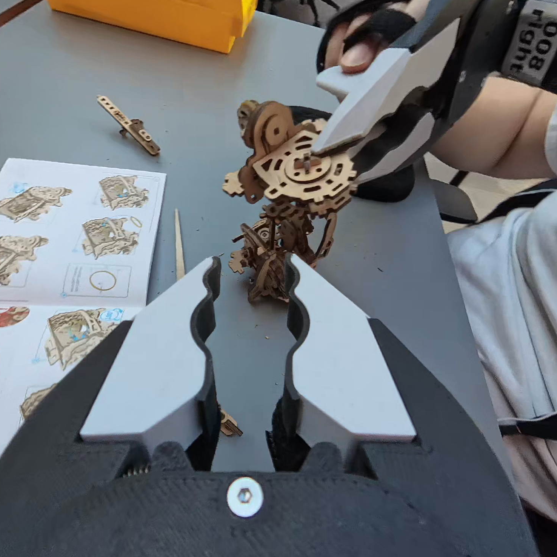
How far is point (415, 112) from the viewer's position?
0.201m

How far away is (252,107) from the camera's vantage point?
166 millimetres

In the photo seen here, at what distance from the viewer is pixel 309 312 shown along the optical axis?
9.7 centimetres

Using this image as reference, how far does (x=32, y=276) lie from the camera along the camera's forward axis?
20.3cm

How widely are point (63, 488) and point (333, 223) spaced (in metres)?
0.183

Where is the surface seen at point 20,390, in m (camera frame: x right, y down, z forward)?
(-0.149, 0.064, 0.161)

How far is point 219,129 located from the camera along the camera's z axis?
1.180 ft

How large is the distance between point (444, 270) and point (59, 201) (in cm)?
36.4

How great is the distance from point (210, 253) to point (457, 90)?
0.205 m

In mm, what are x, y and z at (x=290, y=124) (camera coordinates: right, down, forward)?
(6, -86, 173)

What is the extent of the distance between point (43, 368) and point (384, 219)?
32.5 centimetres

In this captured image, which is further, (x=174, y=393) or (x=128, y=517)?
(x=174, y=393)

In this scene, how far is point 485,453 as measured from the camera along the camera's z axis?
0.063 meters

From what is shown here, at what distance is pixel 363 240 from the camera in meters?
0.313

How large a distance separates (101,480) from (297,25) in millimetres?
742

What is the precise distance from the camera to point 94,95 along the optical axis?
34.1 cm

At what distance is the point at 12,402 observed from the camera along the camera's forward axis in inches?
6.20

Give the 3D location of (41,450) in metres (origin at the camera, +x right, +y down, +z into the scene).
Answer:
(-0.048, 0.034, 0.056)

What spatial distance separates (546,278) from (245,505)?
1.038ft
